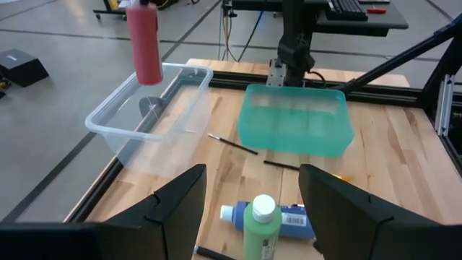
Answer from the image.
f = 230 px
Relative to the pink-red bottle near [141, 11], is a leftward gripper move in the camera view a move away from or toward it?
a: away from
b: toward
Answer:
b
In a mirror-image copy of this picture, where would the pink-red bottle near [141, 11] be relative to the green bottle near [262, 212]: left or right?
a: right
b: left
Answer:
a
For a loop over y counting up from 0 in top-left-origin pixel coordinates, which is reached first, the green bottle near [262, 212] or the pink-red bottle near [141, 11]?
a: the green bottle
b: the pink-red bottle
Answer:
b
